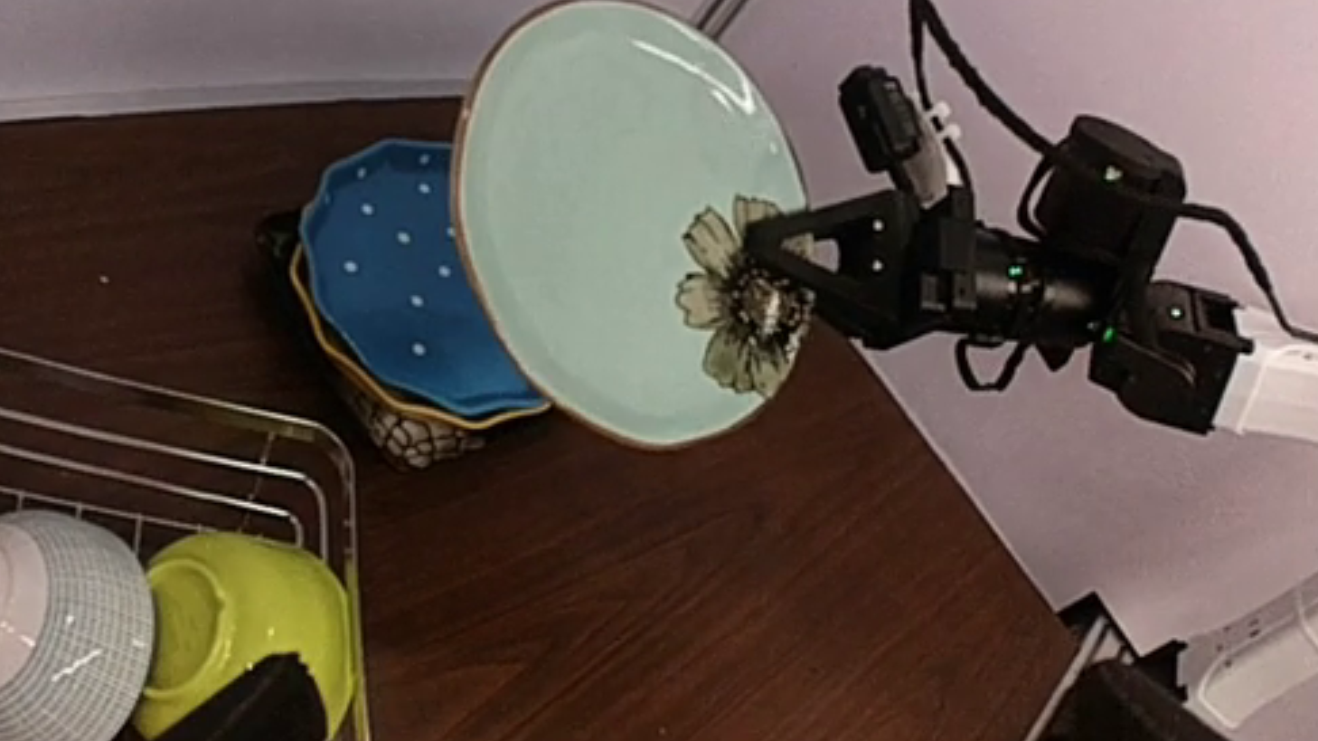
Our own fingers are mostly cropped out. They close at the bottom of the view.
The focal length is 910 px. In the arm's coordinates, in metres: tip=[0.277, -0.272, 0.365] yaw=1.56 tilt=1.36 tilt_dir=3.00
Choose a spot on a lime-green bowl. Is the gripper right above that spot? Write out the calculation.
Lime-green bowl: pixel (242, 601)
Spot straight below the gripper: below the picture
Error right in the picture ≈ -0.044 m
Error up in the picture ≈ 0.108 m
Picture right, in the arm's axes = (cos(yaw), sin(yaw)) = (cos(1.56), sin(1.56)) = (0.011, 1.000)
Picture up, in the arm's axes = (-sin(yaw), cos(yaw)) = (-1.000, 0.011)
Move = error right * picture right + error up * picture up = -0.044 * (0.011, 1.000) + 0.108 * (-1.000, 0.011) = (-0.108, -0.043) m
New position = tip + move = (0.277, -0.272) + (-0.108, -0.043) = (0.169, -0.315) m
Length of the move = sqrt((-0.108)^2 + (-0.043)^2) = 0.116 m
Lined up (within 0.02 m)? 0.116 >= 0.02, so no
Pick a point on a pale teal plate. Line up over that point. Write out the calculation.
Pale teal plate: pixel (622, 153)
Spot straight below the gripper: below the picture
Error right in the picture ≈ 0.036 m
Error up in the picture ≈ 0.306 m
Picture right, in the arm's axes = (cos(yaw), sin(yaw)) = (cos(1.56), sin(1.56)) = (0.011, 1.000)
Picture up, in the arm's axes = (-sin(yaw), cos(yaw)) = (-1.000, 0.011)
Move = error right * picture right + error up * picture up = 0.036 * (0.011, 1.000) + 0.306 * (-1.000, 0.011) = (-0.306, 0.039) m
New position = tip + move = (0.277, -0.272) + (-0.306, 0.039) = (-0.029, -0.233) m
Length of the move = sqrt((-0.306)^2 + 0.039^2) = 0.308 m
Already lined up (within 0.02 m)? 0.308 >= 0.02, so no
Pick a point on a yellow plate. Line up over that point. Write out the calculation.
Yellow plate: pixel (340, 356)
Spot straight below the gripper: below the picture
Error right in the picture ≈ -0.037 m
Error up in the picture ≈ 0.289 m
Picture right, in the arm's axes = (cos(yaw), sin(yaw)) = (cos(1.56), sin(1.56)) = (0.011, 1.000)
Picture up, in the arm's axes = (-sin(yaw), cos(yaw)) = (-1.000, 0.011)
Move = error right * picture right + error up * picture up = -0.037 * (0.011, 1.000) + 0.289 * (-1.000, 0.011) = (-0.289, -0.034) m
New position = tip + move = (0.277, -0.272) + (-0.289, -0.034) = (-0.012, -0.306) m
Length of the move = sqrt((-0.289)^2 + (-0.034)^2) = 0.291 m
Already lined up (within 0.02 m)? 0.291 >= 0.02, so no
